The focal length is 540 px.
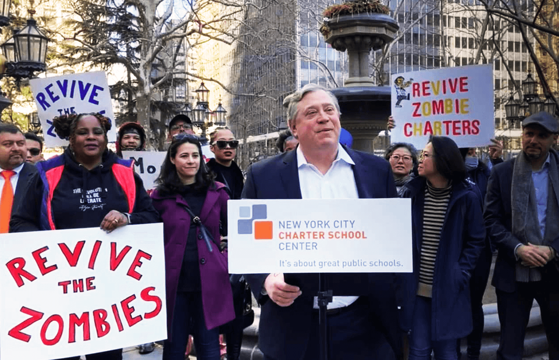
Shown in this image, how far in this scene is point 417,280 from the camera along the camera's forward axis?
3637mm

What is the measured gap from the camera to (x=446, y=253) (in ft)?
11.8

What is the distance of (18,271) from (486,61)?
68.0ft

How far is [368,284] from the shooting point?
2.49m

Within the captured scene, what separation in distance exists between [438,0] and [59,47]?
49.5ft

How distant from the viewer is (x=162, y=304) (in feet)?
11.0

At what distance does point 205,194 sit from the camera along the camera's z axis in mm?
4012

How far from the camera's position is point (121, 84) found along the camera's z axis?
25.9 meters

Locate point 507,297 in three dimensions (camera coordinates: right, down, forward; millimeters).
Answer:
(1661, 854, 3963)

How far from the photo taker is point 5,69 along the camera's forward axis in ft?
24.7

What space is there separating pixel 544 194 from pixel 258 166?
7.72 ft

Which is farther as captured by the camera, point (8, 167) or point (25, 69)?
point (25, 69)

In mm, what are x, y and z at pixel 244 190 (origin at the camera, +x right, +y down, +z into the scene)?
(-177, 52, 2752)

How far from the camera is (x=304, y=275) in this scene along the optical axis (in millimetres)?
2496

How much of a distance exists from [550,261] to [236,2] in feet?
65.0

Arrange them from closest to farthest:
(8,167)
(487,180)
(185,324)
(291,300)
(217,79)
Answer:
(291,300) → (185,324) → (8,167) → (487,180) → (217,79)

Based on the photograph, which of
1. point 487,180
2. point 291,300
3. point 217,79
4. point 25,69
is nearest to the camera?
point 291,300

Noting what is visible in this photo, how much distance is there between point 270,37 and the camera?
22.8 m

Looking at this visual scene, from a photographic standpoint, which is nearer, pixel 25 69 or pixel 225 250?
pixel 225 250

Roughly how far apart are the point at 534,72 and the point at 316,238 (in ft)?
168

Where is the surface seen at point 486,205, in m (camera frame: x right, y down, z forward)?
(1.59, 0.20, 4.19)

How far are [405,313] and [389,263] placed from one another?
958 mm

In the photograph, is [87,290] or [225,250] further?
[225,250]
